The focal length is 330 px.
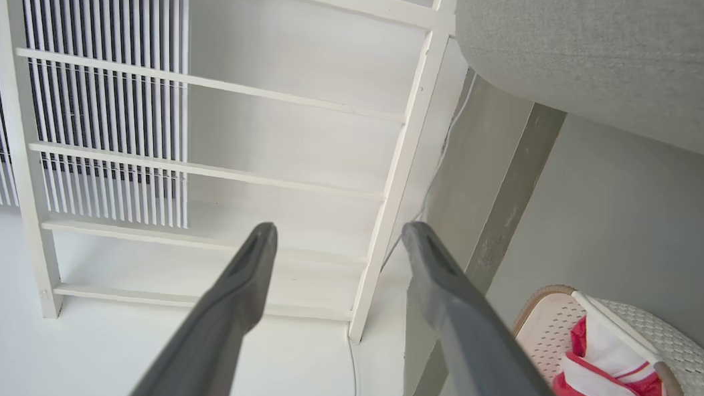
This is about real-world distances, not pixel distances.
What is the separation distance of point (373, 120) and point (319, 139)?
6.75 inches

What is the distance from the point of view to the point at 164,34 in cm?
68.3

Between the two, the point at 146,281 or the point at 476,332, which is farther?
the point at 146,281

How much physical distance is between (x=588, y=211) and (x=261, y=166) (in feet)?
2.712

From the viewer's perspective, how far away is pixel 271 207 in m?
1.058

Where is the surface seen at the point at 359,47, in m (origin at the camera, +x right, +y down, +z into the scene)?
(0.021, -0.423, 0.926)

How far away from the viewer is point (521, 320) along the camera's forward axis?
0.479 meters

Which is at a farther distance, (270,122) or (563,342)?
(270,122)

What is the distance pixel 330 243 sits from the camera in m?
1.119

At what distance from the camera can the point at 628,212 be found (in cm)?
49.4

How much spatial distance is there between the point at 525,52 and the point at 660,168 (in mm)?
339

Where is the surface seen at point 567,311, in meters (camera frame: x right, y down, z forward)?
(0.303, 0.160, 0.469)

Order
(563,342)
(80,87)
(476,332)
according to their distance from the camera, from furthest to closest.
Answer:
1. (80,87)
2. (563,342)
3. (476,332)

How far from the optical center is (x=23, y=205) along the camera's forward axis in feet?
2.312

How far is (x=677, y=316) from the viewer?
406 mm

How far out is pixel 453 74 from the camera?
963 millimetres

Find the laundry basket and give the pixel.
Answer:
[702, 374]

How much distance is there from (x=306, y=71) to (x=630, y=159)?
0.757m
